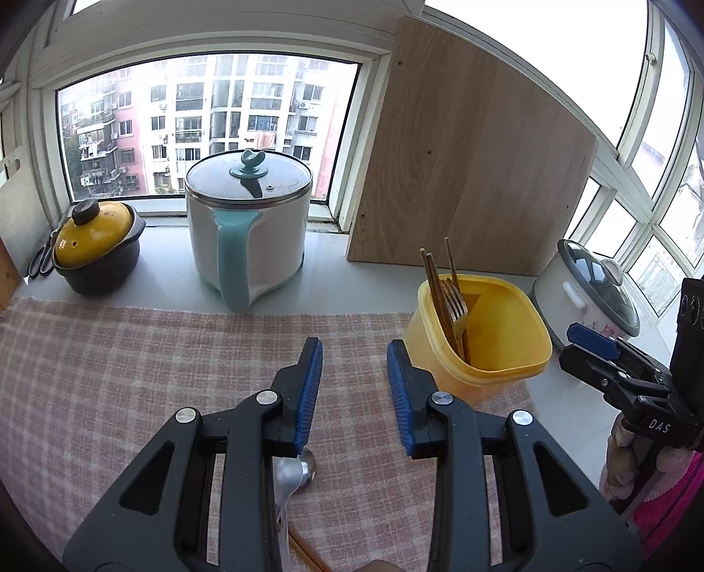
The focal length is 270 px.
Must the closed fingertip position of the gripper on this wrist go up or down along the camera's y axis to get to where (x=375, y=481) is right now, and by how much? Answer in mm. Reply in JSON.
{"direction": "down", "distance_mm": 170}

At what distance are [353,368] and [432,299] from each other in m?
0.14

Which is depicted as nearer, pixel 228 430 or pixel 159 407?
pixel 228 430

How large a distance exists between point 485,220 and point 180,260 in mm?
536

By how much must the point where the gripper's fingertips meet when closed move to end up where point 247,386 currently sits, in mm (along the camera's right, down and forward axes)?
(-115, 83, 131)

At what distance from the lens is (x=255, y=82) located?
33.9 cm

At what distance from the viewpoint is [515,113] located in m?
0.34

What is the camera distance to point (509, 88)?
31.1 centimetres

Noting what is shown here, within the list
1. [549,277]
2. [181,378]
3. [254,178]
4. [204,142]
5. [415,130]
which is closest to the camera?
[181,378]

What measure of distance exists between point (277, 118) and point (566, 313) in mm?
616

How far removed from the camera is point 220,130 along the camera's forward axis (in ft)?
1.26

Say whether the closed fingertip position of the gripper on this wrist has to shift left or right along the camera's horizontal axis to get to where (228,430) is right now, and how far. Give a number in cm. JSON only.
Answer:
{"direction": "left", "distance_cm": 3.7}

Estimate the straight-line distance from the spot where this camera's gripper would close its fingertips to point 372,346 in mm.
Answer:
218

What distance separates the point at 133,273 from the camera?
0.32m

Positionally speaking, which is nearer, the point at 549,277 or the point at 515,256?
the point at 549,277

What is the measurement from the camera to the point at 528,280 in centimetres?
57.0

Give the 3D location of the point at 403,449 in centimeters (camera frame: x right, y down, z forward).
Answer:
(5.4, 18.5, 24.7)

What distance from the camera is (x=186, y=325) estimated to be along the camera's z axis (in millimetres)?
291

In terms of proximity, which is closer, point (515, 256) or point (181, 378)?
point (181, 378)

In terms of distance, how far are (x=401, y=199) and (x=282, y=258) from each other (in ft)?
0.67

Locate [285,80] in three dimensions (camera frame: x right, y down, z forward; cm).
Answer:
(-11.1, -32.4, 34.9)

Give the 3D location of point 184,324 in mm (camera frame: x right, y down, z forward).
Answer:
(-212, 59, 290)

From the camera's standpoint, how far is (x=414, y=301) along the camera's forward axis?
42.4cm

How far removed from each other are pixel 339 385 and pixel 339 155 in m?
0.38

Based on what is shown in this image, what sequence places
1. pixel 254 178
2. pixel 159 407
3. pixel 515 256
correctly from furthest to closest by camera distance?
pixel 515 256 → pixel 254 178 → pixel 159 407

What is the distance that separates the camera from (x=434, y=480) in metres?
0.22

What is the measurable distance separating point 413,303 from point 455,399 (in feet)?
1.15
